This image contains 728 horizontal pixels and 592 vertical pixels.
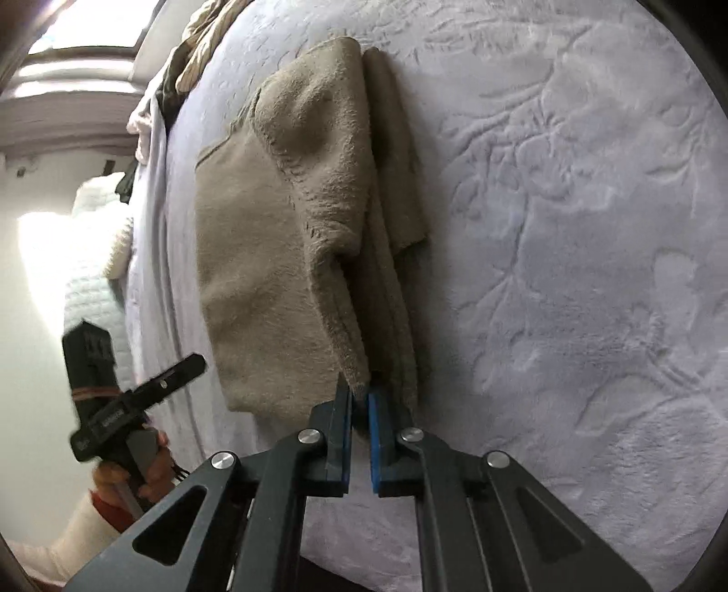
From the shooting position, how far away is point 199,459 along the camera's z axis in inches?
18.56

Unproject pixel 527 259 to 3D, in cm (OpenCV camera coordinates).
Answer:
(7.1, -2.2, 10.1)

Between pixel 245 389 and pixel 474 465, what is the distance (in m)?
0.20

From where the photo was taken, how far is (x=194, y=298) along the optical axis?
0.40 meters

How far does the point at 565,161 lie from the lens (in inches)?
3.18

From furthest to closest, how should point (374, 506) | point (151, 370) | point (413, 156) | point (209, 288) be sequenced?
point (151, 370), point (209, 288), point (374, 506), point (413, 156)

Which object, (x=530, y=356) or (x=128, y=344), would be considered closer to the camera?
(x=530, y=356)

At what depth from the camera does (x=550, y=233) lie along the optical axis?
0.302 feet

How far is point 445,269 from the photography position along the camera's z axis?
0.13 m

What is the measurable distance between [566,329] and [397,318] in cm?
7.7

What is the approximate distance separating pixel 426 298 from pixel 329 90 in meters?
0.14

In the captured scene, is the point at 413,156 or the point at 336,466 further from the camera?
the point at 413,156

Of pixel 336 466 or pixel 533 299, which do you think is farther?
pixel 533 299

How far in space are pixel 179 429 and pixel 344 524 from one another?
1.880 feet

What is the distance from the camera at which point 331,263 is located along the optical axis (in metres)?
0.12

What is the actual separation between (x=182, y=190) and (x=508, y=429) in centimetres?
60.4

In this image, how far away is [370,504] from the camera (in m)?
0.17

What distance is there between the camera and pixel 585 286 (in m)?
0.08

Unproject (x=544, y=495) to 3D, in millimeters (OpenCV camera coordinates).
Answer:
(45, 44, 45)

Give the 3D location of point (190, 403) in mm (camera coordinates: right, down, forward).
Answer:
(-323, 176, 453)

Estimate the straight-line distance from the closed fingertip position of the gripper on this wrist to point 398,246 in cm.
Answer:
7.2

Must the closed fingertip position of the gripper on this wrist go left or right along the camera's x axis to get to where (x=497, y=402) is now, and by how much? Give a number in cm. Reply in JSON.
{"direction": "right", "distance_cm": 6.3}

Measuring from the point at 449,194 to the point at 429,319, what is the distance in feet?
0.21

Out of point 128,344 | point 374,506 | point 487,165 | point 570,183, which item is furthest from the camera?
point 128,344

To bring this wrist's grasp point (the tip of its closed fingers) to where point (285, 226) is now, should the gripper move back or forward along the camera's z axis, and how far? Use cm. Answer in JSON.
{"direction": "forward", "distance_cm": 4.0}

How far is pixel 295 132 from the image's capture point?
146 millimetres

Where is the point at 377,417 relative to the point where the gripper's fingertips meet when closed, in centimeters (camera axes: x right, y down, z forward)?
(0.6, -0.2, -4.0)
